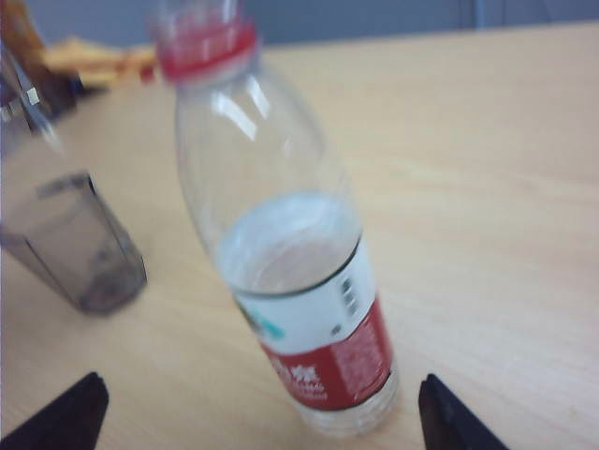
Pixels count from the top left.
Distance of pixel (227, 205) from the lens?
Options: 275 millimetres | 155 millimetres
155 millimetres
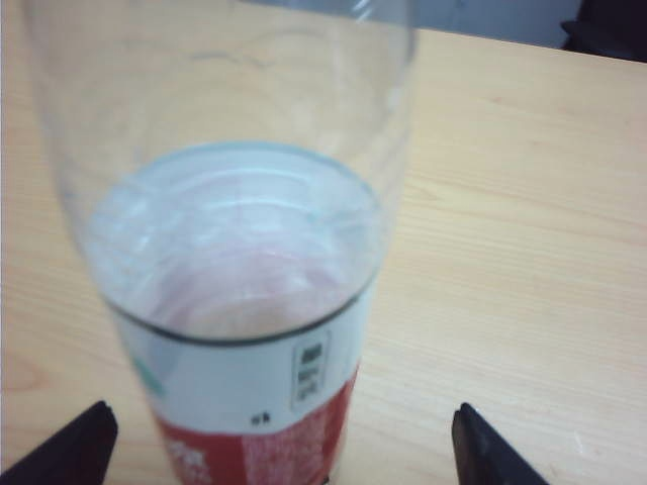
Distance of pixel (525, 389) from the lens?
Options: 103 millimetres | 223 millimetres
223 millimetres
